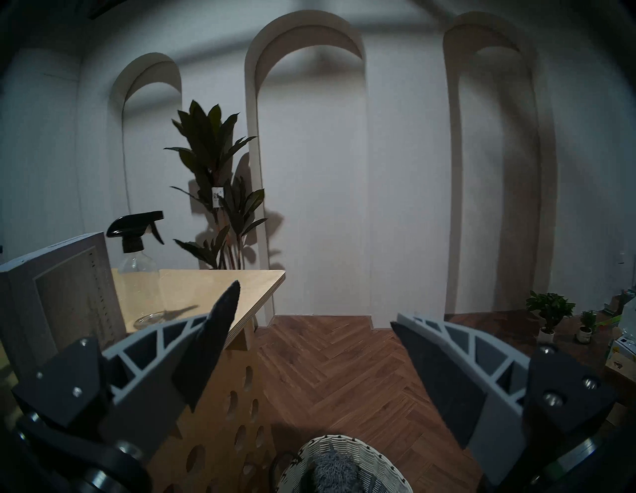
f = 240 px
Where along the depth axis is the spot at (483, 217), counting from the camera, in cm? 162.9
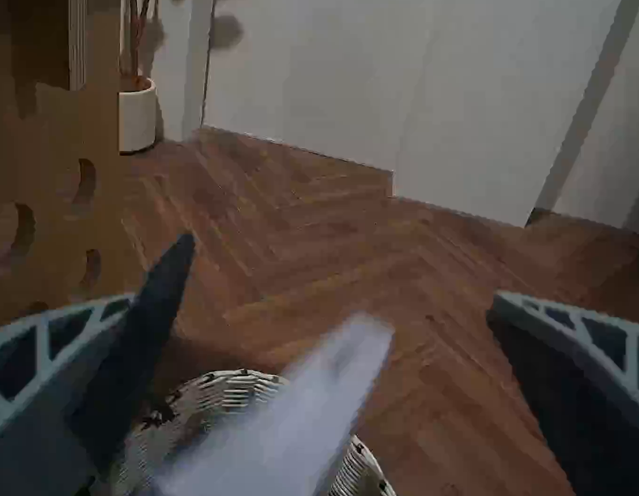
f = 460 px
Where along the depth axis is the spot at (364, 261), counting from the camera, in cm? 126.5
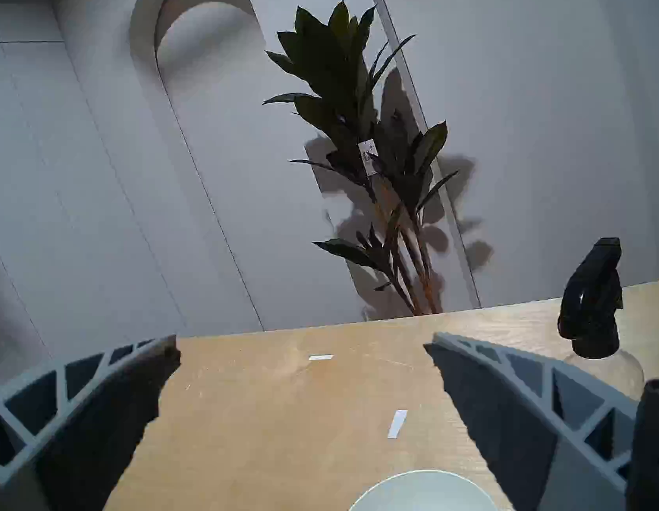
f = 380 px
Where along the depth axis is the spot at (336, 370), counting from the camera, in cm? 57.4
